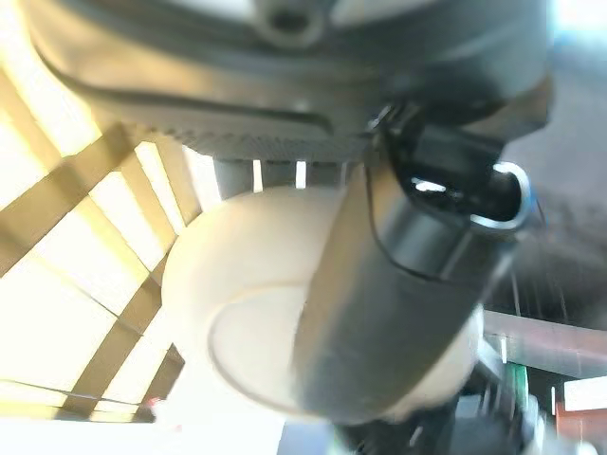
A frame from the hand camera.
Q1. What's the straight distance from the spot at pixel (354, 183) over to the spot at pixel (351, 276), in cm?
A1. 2.5cm

Q2. What's the straight distance from the spot at pixel (363, 202) over to the spot at pixel (292, 195), in cm?
A2. 4.4cm

Q3. What's the straight distance from the spot at pixel (258, 113) over to the spot at pixel (298, 25), in cm?
A3. 2.0cm

Q4. Which is nearer to the camera, would you say: the spot at pixel (298, 25) or the spot at pixel (292, 195)?
A4. the spot at pixel (298, 25)

Q5. I'd like the distance from the camera to the spot at pixel (258, 113). Measure in cm.
A5. 6.1cm

Q6. Find the depth of the spot at pixel (334, 124). Measure in cm.
A6. 6.3cm

